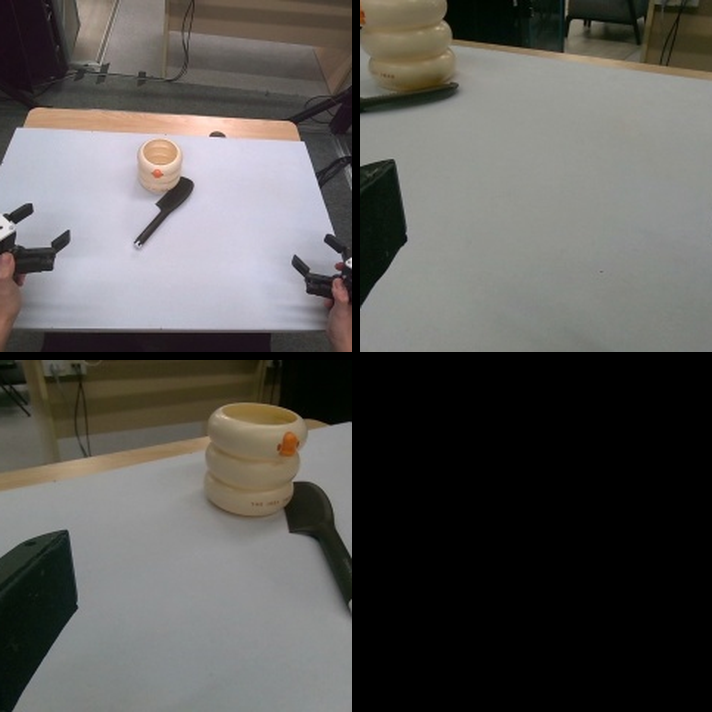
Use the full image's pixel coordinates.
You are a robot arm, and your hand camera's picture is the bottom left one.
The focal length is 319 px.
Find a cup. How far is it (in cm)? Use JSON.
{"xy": [254, 459], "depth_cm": 30.3}
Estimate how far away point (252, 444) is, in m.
0.295
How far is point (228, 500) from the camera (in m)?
0.335
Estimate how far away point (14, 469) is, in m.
1.947
